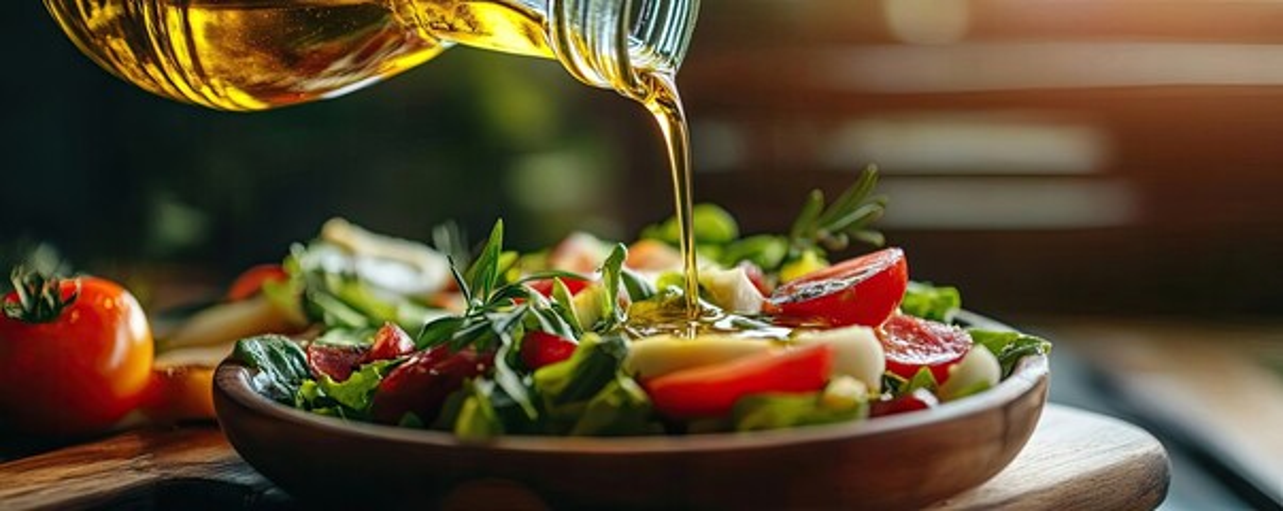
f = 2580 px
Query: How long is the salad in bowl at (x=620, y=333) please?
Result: 0.226 metres.
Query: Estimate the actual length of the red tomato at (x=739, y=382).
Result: 0.043 metres.
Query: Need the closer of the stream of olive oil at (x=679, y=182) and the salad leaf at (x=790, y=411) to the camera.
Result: The salad leaf.
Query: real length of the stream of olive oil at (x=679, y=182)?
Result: 0.071 metres.
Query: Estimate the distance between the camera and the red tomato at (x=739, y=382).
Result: 0.602 metres.
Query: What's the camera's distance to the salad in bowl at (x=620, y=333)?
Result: 0.671 metres.
